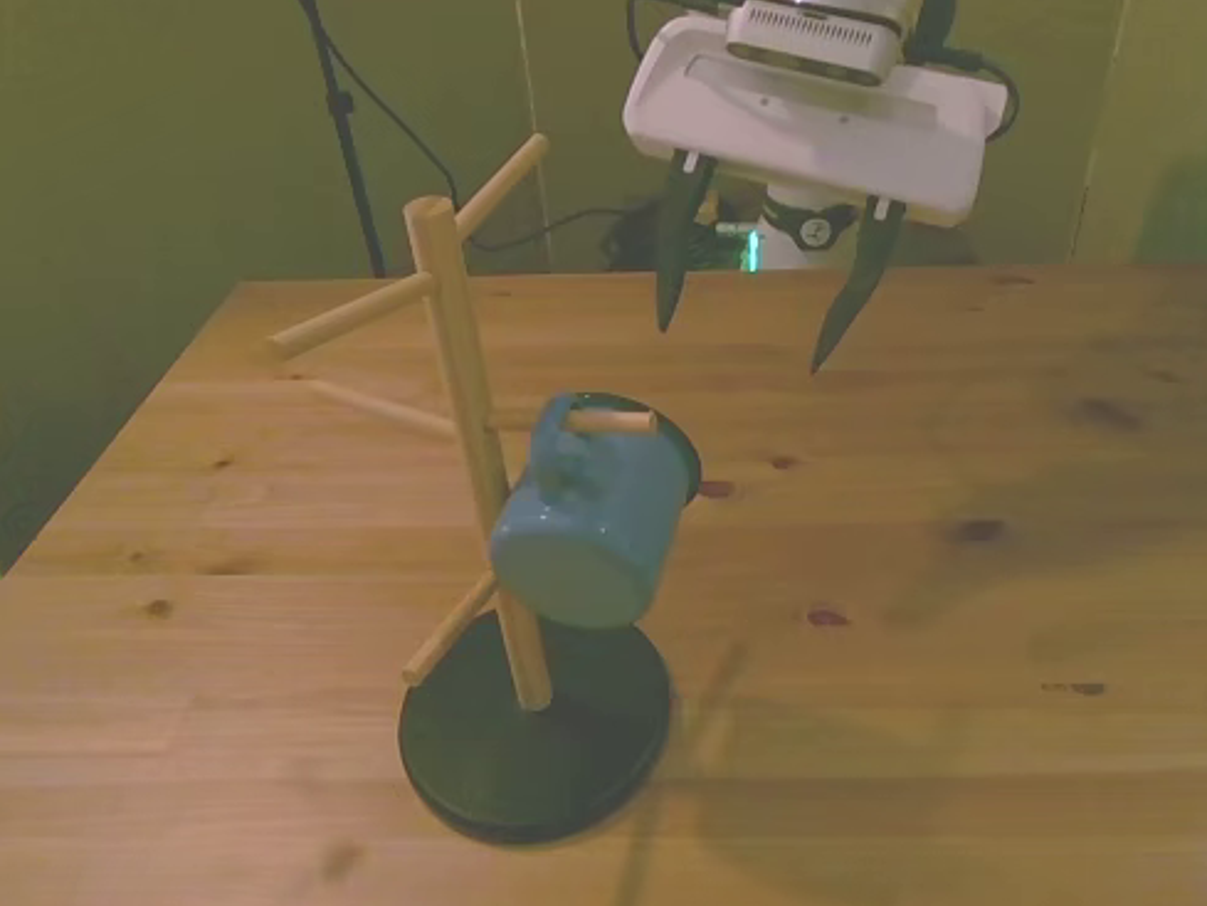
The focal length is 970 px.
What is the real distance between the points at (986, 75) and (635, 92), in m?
0.191
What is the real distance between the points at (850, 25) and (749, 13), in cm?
5.8
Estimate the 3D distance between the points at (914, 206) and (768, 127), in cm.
9.1
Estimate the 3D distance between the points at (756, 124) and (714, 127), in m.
0.023
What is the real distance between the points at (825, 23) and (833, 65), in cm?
2.2
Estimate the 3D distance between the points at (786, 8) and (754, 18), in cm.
1.9
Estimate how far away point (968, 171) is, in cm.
50.0
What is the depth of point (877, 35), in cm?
51.5
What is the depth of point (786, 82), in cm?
53.2
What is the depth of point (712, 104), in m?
0.535
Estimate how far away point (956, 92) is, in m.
0.509
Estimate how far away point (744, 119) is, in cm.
53.0
